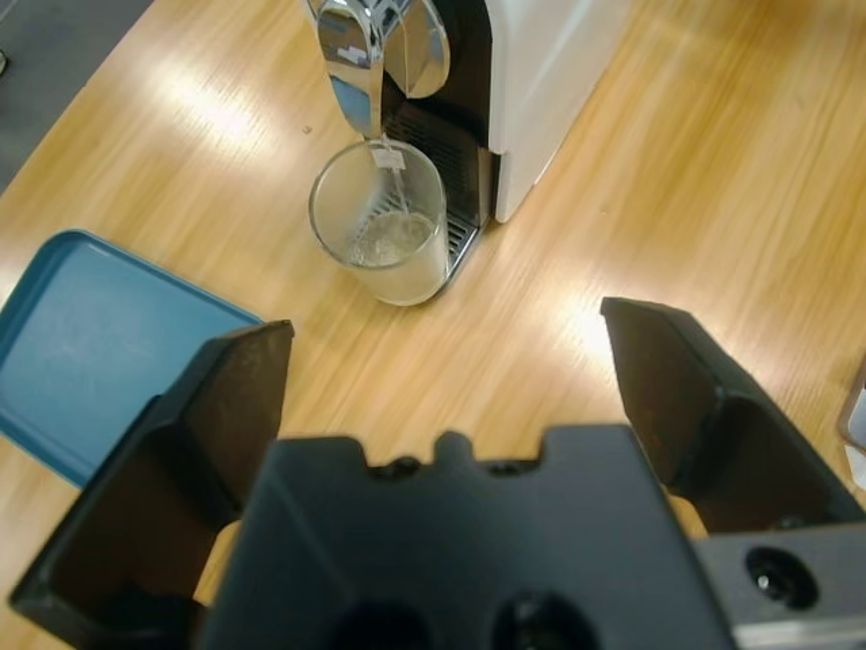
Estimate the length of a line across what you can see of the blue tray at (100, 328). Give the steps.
Actual span ≈ 17.8 cm
Edges: (35, 457), (160, 269)
Span in the image = √((160 − 35)² + (457 − 269)²) = 226 px
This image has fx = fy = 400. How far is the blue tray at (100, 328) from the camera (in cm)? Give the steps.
Depth = focal length × actual span ÷ span in the image = 400 × 17.8 ÷ 226 = 31.5 cm
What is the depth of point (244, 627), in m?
0.040
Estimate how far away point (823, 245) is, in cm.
29.4
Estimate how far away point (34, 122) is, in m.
1.292
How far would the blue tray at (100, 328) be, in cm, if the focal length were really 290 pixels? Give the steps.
Depth = focal length × actual span ÷ span in the image = 290 × 17.8 ÷ 226 = 22.8 cm
